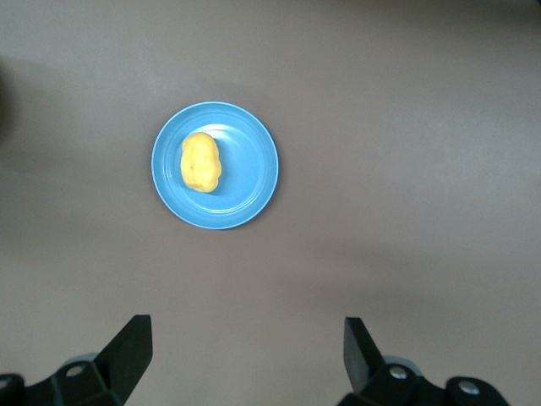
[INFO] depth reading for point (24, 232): 550 millimeters
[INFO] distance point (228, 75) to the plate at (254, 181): 171 millimeters
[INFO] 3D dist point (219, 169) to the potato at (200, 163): 30 millimeters
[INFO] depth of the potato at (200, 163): 480 millimeters
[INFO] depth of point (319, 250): 555 millimeters
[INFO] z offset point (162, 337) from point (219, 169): 84 millimeters
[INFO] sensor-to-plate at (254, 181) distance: 529 millimeters
